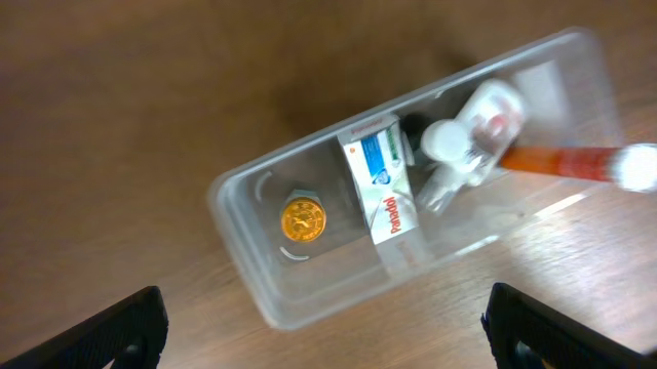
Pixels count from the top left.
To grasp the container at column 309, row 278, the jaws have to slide left.
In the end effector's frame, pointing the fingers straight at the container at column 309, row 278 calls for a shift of 2.1 cm to the left and 17.6 cm down.
